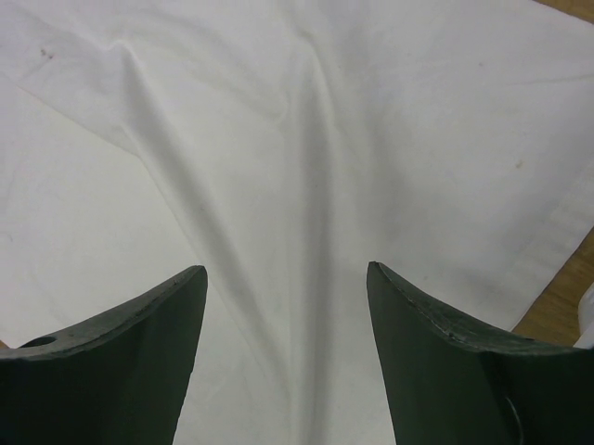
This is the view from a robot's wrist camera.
Question: How far ahead of the fingertips is the cloth at (279, 144), measured along the gripper's pointing direction? Measure in inches.
Answer: 4.9 inches.

Question: What's the left-right separation from the fingertips to the cloth at (279, 144)? Measure in inches.
Answer: Left by 0.3 inches.

